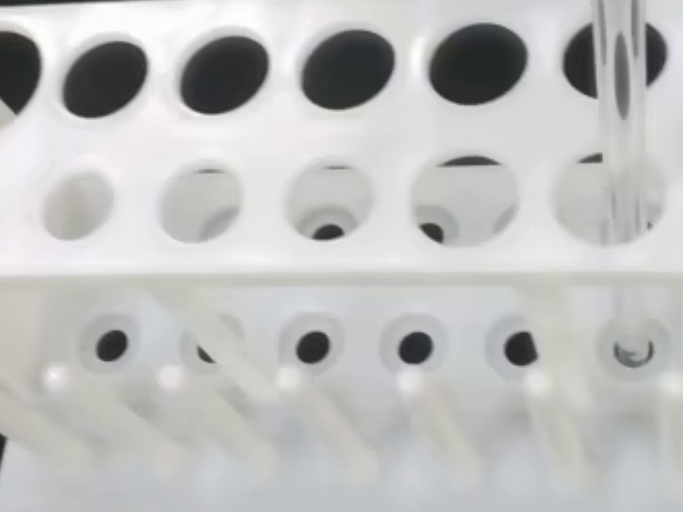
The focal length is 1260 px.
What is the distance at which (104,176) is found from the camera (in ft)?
0.909

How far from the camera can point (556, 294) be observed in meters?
0.251

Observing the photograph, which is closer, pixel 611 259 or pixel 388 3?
pixel 611 259

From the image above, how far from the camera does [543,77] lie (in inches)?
10.17

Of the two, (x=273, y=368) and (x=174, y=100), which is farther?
(x=273, y=368)

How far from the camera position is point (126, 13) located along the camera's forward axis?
0.296m

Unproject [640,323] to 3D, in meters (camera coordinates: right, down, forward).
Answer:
(0.075, 0.017, 0.314)

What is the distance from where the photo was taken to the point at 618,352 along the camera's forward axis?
0.314m

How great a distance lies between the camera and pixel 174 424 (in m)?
0.331

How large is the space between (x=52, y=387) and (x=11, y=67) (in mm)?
171

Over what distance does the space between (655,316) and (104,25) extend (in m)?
0.151

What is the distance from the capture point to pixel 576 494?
0.303 metres

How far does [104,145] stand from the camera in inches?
11.05

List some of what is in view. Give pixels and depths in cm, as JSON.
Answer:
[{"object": "white test tube rack", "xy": [411, 232], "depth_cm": 25.0}]

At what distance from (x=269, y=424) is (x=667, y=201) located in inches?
5.11

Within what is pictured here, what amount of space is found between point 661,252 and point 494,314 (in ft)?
0.326

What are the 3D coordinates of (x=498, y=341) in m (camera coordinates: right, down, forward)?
(0.041, 0.023, 0.328)

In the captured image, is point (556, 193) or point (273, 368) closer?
point (556, 193)
